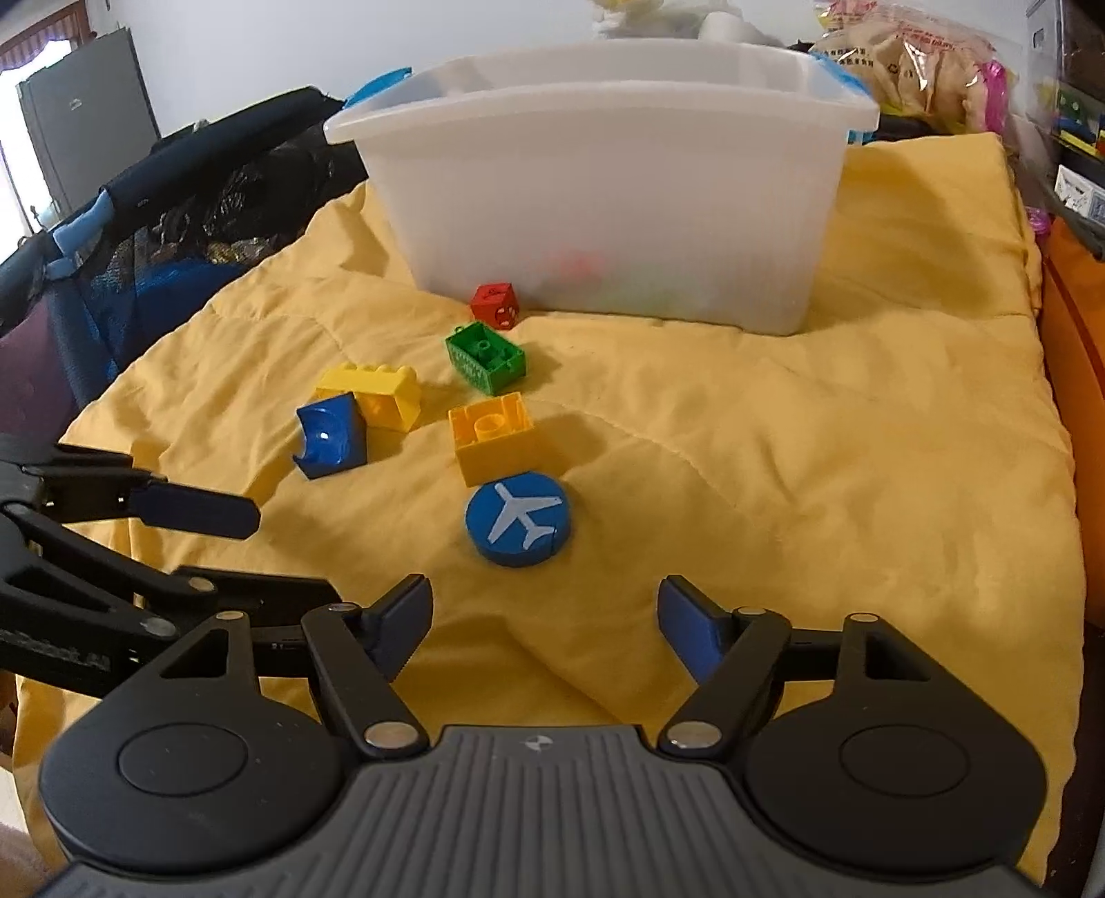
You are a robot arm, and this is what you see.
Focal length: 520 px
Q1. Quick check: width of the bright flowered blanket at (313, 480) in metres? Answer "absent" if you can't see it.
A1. absent

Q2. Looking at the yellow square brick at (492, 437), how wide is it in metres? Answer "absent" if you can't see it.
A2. It's about 0.031 m across.

